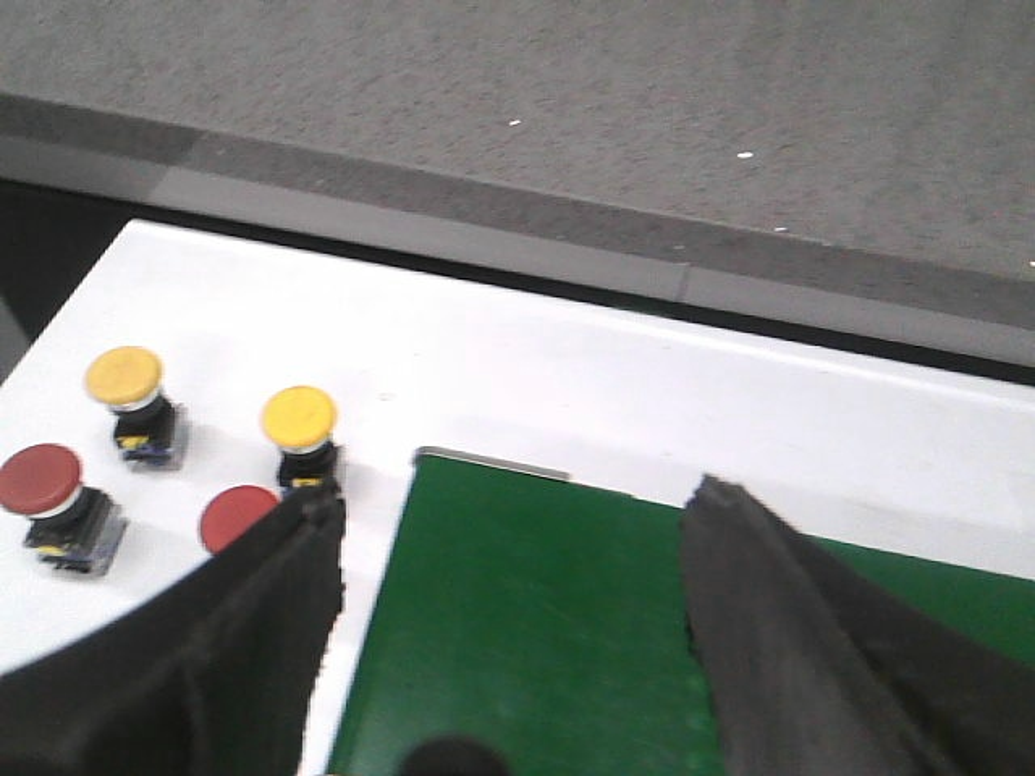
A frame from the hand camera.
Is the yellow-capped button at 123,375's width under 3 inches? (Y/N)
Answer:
Y
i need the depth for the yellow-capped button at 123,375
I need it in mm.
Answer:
roughly 414 millimetres
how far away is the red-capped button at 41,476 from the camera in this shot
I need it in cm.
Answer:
roughly 37.3 centimetres
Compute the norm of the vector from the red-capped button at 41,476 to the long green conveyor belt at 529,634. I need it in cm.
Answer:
roughly 23.8 centimetres
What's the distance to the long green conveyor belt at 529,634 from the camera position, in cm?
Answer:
roughly 34.8 centimetres
